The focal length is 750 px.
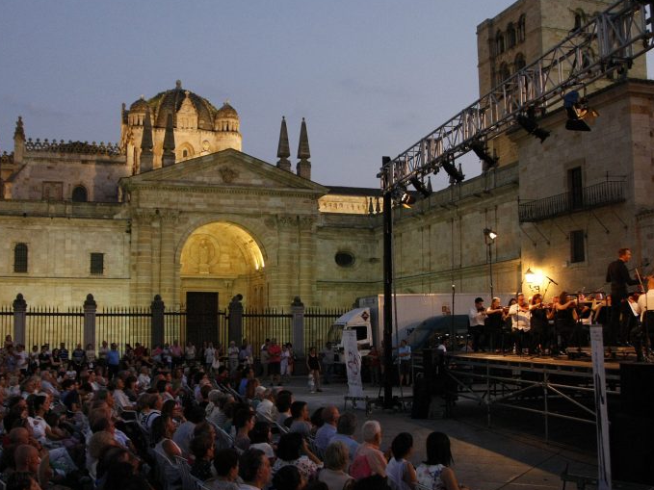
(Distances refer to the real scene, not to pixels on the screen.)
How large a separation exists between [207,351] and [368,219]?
63.3 feet

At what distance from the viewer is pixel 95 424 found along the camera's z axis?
782cm

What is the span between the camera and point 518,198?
102 feet

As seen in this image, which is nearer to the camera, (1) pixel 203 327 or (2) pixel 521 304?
(2) pixel 521 304

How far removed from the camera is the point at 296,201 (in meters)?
41.1

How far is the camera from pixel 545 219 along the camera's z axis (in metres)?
27.7

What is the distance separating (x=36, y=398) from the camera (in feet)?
32.9

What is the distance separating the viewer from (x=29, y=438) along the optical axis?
23.9 ft

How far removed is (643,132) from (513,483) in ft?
57.0

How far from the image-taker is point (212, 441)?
23.0 feet

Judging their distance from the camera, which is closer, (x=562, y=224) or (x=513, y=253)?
(x=562, y=224)

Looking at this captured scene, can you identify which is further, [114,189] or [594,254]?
[114,189]

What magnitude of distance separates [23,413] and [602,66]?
9.68 metres

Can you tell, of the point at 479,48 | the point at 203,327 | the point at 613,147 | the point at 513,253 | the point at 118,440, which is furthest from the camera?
the point at 479,48

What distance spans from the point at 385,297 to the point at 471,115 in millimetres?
4410

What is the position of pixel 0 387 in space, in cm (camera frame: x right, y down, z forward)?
(-557, 243, 1245)

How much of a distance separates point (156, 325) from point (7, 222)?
12.3 m

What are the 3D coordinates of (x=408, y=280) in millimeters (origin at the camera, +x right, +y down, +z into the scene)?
(4460, 1962, 41338)

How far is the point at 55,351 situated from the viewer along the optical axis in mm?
25673

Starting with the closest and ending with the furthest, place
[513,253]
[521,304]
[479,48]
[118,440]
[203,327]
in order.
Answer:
1. [118,440]
2. [521,304]
3. [513,253]
4. [203,327]
5. [479,48]

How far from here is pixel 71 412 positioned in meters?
11.9

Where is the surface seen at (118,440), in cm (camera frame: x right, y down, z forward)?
(-226, 212, 797)

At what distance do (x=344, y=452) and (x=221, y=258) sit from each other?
38.1 metres
